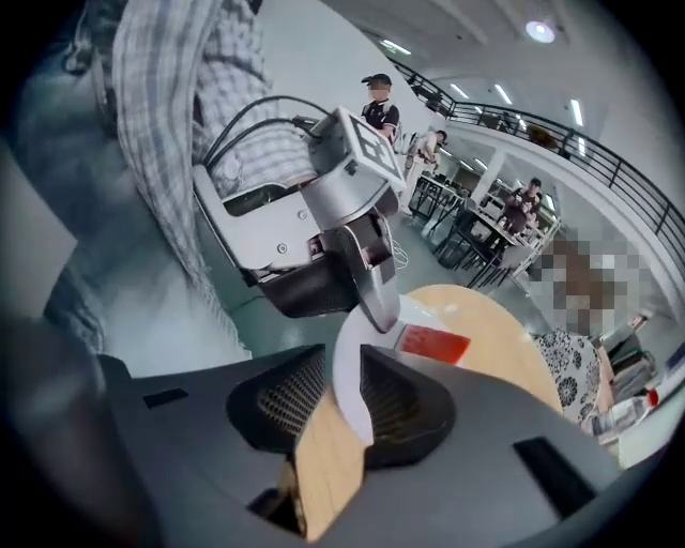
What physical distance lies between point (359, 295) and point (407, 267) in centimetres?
156.2

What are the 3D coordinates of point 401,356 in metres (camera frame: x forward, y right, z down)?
(0.066, 0.027, 0.041)

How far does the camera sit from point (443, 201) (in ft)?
9.150

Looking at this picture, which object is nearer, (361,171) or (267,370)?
(267,370)

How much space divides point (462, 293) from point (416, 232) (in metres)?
2.267

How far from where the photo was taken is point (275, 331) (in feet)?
2.667

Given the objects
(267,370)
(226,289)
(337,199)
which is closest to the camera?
(267,370)

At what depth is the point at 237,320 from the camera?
0.782m

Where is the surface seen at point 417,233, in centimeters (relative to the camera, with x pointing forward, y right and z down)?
(225.9, 111.6, -50.2)

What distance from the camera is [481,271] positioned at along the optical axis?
4.422ft

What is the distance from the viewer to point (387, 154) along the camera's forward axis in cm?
13.3

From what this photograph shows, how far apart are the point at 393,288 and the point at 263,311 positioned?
91.6 cm

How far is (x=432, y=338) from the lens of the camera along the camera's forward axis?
0.414 ft

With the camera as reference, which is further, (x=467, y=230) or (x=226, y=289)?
(x=467, y=230)

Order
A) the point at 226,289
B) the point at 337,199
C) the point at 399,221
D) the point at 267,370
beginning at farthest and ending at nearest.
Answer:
the point at 399,221 > the point at 226,289 > the point at 337,199 > the point at 267,370

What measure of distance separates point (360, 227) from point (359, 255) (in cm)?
2.3

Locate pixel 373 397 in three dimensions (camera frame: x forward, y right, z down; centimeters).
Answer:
(7.1, 1.6, 6.9)

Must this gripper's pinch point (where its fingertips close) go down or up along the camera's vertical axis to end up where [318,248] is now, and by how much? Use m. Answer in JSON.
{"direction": "up", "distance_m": 0.069}

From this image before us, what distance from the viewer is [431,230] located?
2.552m

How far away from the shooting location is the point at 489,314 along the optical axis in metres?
0.242

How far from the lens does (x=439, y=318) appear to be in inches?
7.81

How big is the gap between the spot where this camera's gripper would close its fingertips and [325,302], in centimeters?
3.7

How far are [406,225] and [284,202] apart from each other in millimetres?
2537

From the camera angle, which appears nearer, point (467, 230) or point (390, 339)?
point (390, 339)

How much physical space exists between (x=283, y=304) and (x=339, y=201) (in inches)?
3.62

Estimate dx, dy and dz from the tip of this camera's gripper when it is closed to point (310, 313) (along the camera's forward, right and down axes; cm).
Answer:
(2.5, -2.0, -1.5)

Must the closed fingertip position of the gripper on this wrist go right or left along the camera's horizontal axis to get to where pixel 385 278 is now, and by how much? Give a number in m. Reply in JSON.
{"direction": "right", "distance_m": 0.042}
